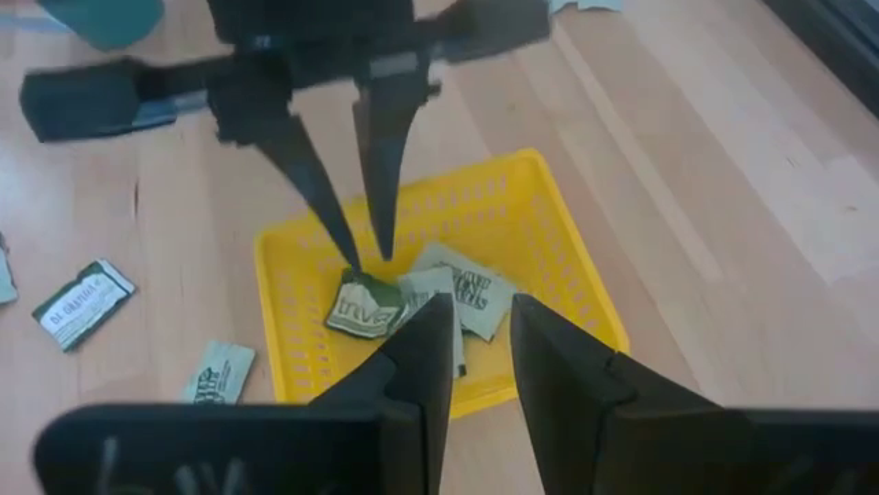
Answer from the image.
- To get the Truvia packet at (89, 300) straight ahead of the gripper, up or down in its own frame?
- down
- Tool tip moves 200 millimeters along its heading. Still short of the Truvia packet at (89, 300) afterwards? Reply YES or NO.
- NO
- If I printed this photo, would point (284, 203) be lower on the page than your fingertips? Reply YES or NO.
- NO
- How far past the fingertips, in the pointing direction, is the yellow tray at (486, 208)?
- about 15.0 centimeters
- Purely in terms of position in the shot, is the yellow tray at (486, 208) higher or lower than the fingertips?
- higher
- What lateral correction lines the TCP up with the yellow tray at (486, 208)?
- right by 1.7 centimeters
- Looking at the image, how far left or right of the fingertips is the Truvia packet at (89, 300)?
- left by 23.0 centimeters
